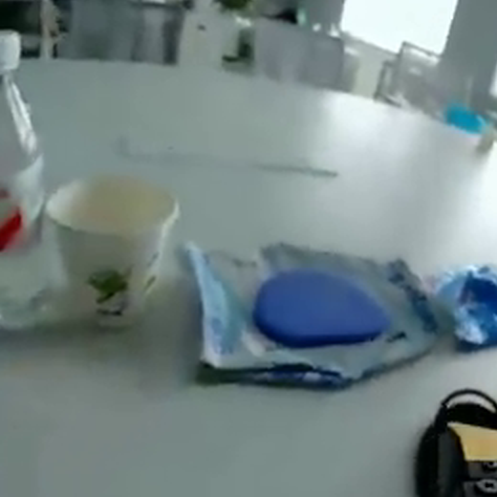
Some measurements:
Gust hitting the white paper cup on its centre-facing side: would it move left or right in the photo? Left.
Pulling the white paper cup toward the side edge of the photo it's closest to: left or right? Left.
